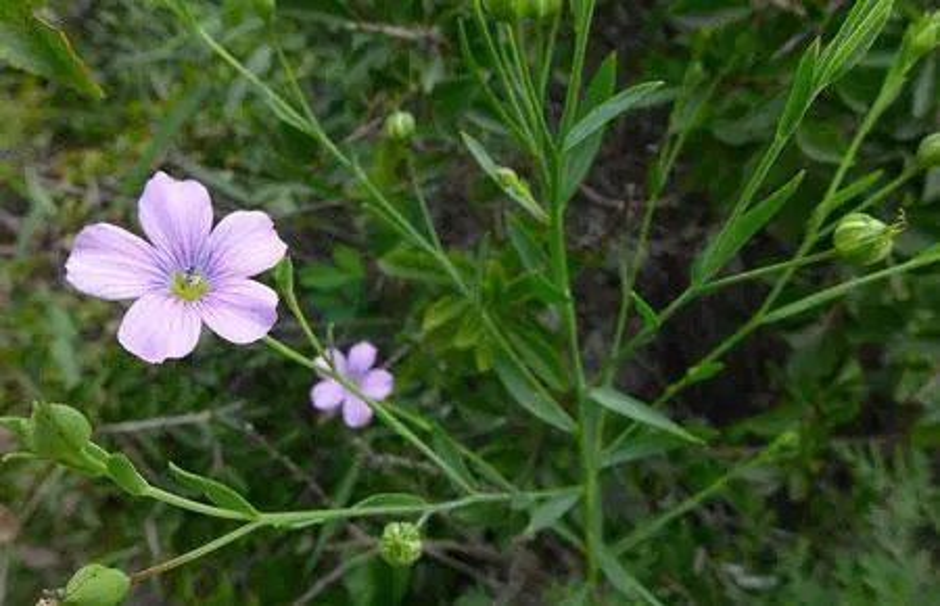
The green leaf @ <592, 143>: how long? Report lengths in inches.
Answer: About 0.7 in.
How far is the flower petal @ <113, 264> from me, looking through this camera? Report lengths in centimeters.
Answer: About 21.2 cm.
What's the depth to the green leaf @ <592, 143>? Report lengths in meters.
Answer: About 0.232 m.
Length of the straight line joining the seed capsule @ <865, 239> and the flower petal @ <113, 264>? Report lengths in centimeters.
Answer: About 8.5 cm.
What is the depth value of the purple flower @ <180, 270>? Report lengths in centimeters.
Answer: About 22.0 cm.
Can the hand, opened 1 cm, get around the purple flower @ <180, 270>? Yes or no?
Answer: No.
